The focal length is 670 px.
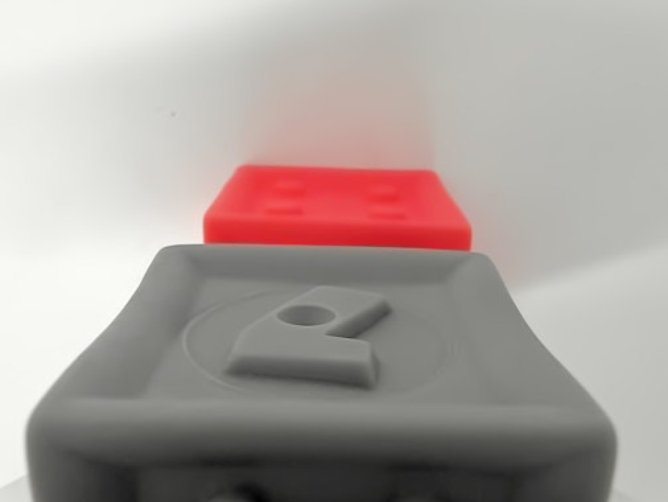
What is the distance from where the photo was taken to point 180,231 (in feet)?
0.617

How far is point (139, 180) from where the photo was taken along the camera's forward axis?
0.184 metres

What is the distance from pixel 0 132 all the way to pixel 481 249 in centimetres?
13.5

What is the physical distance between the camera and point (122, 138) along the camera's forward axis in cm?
18.0

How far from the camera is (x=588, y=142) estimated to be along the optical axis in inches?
7.09

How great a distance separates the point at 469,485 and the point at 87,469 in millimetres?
40

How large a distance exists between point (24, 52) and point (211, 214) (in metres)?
0.081

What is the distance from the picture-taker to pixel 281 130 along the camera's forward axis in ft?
0.589

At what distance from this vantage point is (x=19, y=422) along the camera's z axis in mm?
207

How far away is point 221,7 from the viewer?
0.170 meters

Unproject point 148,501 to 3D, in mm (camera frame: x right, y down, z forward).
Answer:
(-20, 26, 71)

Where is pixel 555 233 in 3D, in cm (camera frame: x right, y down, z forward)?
(6.2, -0.5, 18.8)

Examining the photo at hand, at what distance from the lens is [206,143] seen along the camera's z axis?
0.180m

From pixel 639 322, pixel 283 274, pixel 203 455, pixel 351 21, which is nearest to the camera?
pixel 203 455

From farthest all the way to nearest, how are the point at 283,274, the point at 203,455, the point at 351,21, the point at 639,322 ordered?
1. the point at 639,322
2. the point at 351,21
3. the point at 283,274
4. the point at 203,455

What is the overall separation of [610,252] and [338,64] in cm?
9.2

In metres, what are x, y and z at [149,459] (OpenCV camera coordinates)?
(-0.019, 0.021, 0.069)

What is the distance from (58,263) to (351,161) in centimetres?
8.8

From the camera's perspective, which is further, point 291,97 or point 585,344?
point 585,344

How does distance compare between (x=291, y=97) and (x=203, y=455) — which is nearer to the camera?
(x=203, y=455)

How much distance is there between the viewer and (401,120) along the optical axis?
0.586 ft

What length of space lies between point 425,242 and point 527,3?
7.7 cm
